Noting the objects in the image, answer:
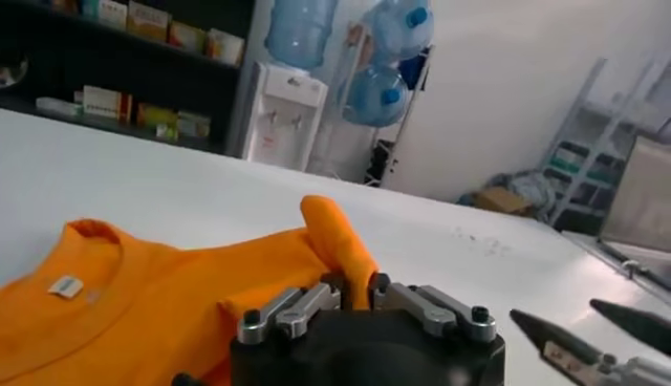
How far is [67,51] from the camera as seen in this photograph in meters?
1.45

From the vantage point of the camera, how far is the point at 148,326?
226 millimetres

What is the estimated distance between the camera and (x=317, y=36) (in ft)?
4.73

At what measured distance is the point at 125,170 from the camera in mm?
423

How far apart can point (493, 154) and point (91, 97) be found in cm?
224.8

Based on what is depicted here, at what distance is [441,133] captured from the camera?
2127 millimetres

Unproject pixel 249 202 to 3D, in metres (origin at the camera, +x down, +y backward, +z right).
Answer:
(0.006, -0.448, -0.112)

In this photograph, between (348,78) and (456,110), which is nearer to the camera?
(348,78)

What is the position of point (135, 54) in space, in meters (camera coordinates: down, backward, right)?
(-0.634, -1.507, -0.879)

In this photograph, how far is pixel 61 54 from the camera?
1446mm

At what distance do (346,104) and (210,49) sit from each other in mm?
630

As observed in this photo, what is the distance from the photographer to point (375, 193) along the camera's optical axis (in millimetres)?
643

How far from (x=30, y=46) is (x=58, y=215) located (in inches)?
63.82

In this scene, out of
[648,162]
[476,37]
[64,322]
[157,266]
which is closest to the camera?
[64,322]

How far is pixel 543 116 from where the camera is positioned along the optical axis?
2.25m

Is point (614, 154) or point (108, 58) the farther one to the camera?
point (614, 154)

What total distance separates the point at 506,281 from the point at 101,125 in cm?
155.5
